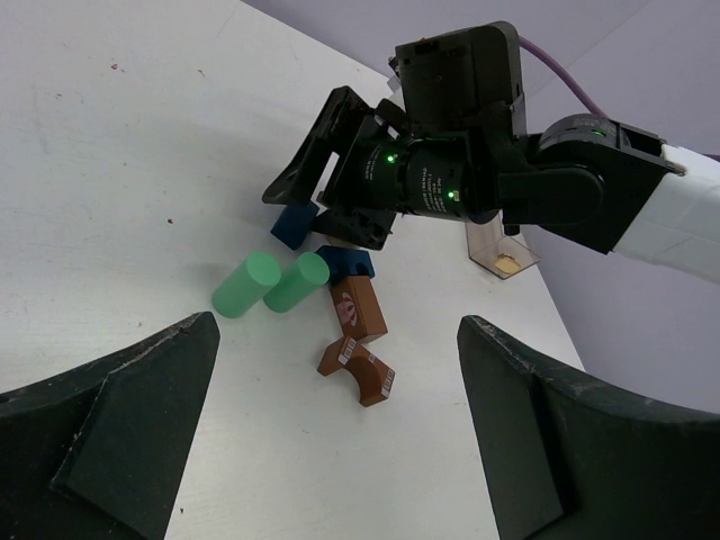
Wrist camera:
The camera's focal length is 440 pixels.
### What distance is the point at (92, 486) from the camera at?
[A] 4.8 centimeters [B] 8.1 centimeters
B

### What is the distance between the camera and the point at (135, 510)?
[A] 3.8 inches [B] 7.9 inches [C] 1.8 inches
A

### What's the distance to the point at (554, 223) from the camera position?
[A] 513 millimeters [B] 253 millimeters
B

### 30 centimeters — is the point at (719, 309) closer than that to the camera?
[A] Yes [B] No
B

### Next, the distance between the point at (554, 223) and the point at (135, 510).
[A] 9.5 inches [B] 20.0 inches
A

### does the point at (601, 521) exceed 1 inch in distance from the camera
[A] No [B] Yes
B

